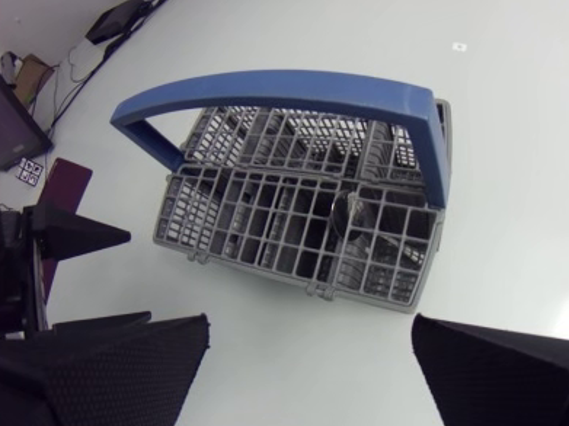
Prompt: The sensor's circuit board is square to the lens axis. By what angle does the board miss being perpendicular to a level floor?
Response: Around 59°

